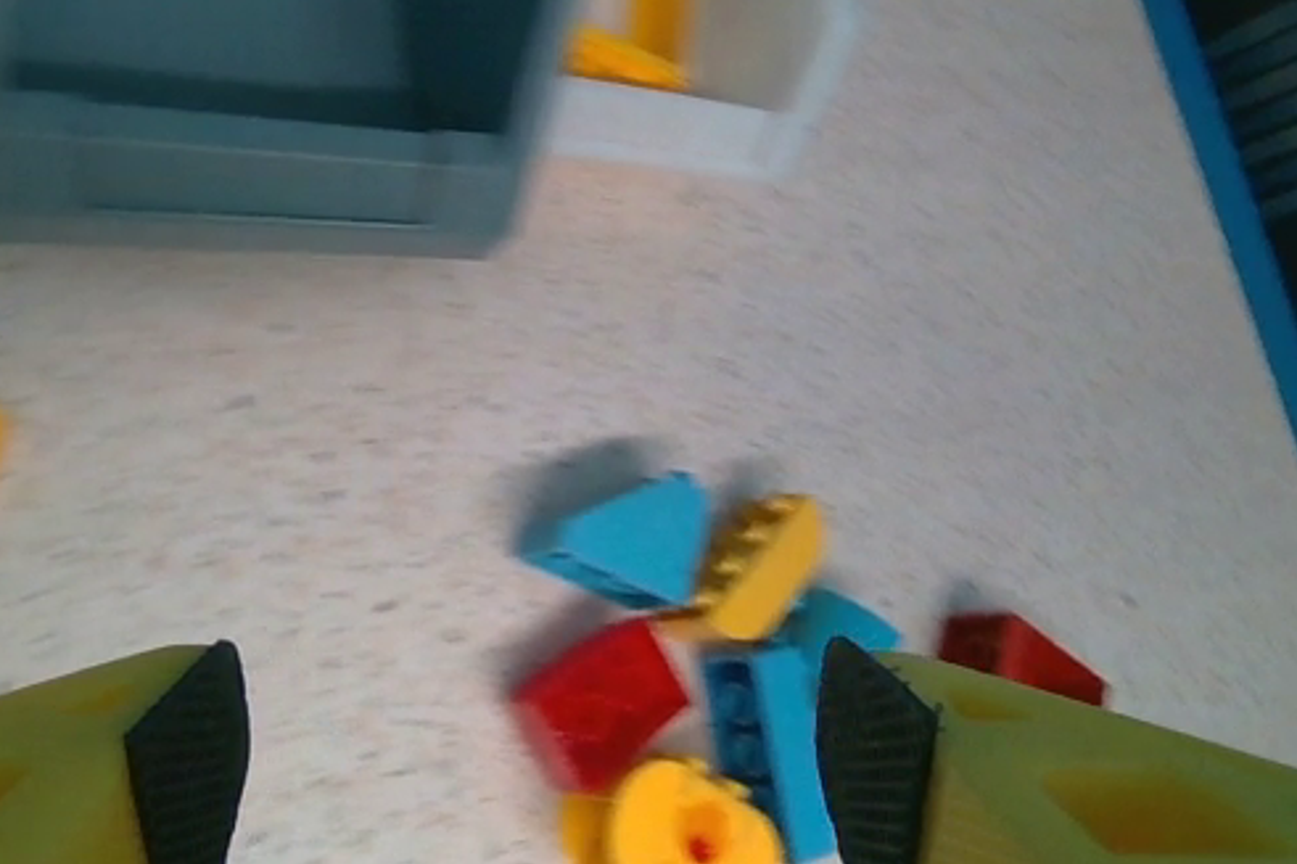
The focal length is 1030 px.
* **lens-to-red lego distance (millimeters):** 307
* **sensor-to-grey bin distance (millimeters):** 269
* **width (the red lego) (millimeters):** 50
